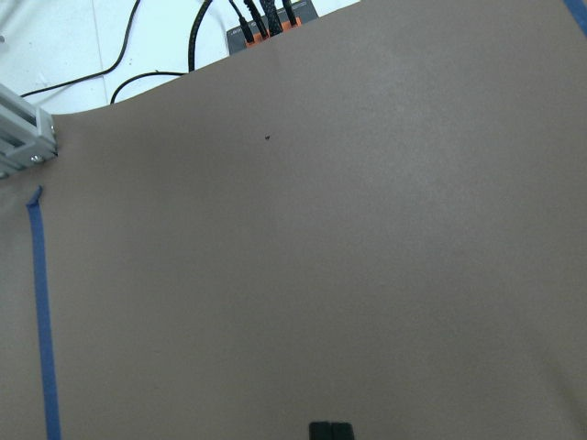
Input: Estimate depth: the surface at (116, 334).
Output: 10.9 inches
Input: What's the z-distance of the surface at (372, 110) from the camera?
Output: 11.2 inches
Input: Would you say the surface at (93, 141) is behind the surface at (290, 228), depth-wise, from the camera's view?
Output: yes
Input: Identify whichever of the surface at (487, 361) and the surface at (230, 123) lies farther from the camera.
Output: the surface at (230, 123)
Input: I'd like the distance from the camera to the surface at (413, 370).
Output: 9.1 inches
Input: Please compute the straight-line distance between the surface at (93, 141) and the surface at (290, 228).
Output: 6.9 inches
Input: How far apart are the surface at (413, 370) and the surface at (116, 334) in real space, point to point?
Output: 7.4 inches
